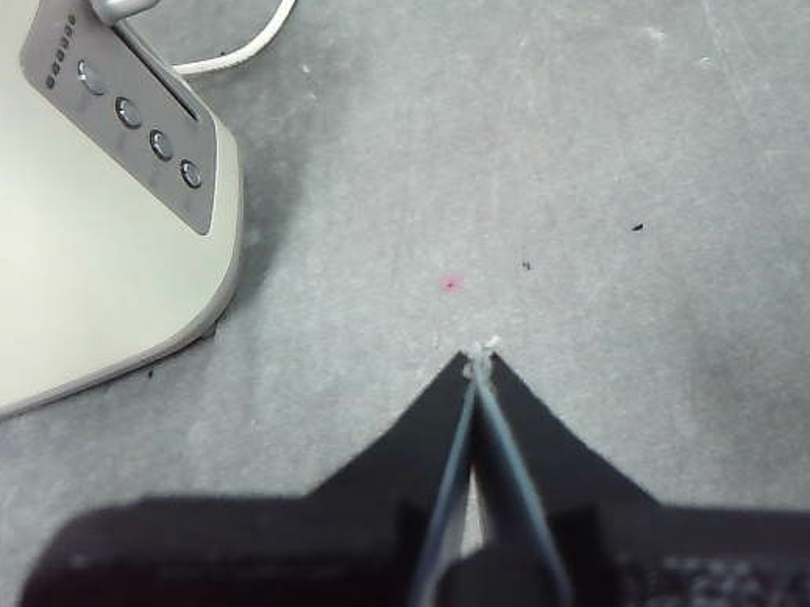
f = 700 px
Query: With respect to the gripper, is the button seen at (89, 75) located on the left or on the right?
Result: left
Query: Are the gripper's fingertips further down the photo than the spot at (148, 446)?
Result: no
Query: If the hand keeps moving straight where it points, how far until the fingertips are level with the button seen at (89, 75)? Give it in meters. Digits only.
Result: 0.162
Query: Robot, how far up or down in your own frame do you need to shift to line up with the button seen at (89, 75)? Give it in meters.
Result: 0.029 up
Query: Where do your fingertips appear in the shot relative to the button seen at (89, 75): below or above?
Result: below
